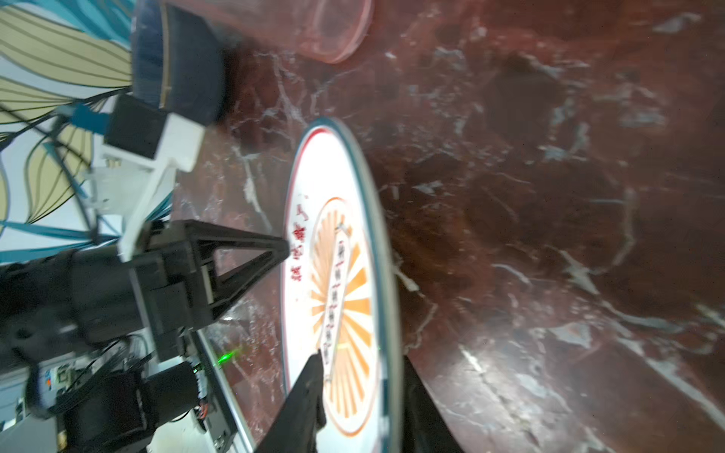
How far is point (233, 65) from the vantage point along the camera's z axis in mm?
286

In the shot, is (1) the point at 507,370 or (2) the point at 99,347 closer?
(1) the point at 507,370

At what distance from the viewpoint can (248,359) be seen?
12.10 inches

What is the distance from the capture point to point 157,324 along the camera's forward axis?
14.9 centimetres

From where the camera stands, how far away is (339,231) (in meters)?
0.17

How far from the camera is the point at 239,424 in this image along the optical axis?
1.092 ft

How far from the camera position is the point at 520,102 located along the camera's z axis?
0.12 m

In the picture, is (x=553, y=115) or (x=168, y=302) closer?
(x=553, y=115)

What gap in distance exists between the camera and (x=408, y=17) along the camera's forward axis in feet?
0.50

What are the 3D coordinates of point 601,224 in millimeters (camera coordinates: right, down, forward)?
(101, 1, 105)

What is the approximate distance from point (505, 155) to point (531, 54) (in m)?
0.04

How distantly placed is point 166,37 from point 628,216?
0.33m

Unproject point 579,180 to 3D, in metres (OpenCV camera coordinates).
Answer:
(0.095, -0.016, 0.109)

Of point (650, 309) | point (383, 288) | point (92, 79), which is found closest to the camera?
point (383, 288)

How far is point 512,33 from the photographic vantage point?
12.0 cm

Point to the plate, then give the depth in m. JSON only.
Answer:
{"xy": [310, 188], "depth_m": 0.194}

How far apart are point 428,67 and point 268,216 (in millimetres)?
191

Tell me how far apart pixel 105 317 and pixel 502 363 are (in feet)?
0.74
